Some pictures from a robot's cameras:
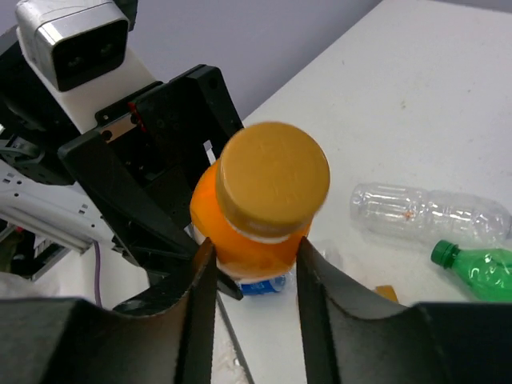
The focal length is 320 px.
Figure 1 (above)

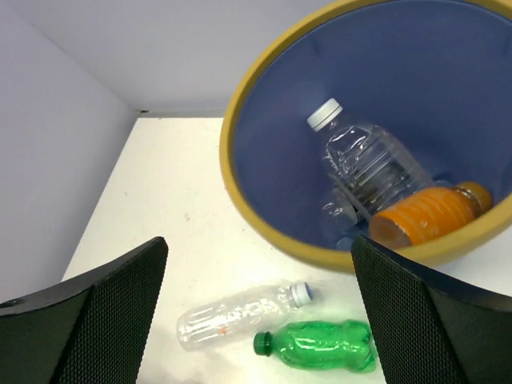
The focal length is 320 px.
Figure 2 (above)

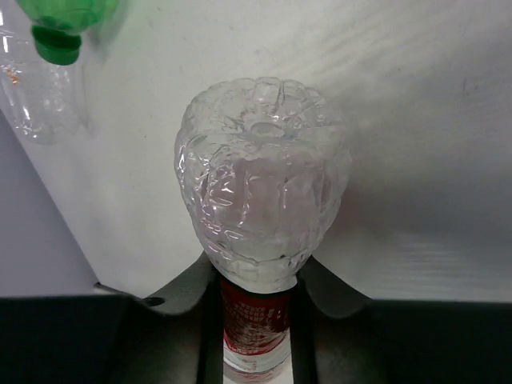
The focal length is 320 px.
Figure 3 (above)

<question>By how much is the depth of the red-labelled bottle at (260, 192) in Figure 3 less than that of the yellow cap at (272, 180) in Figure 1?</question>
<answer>1.5 inches</answer>
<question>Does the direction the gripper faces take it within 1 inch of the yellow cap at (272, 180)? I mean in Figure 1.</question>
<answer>no</answer>
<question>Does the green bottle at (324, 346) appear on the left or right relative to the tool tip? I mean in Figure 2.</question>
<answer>right</answer>
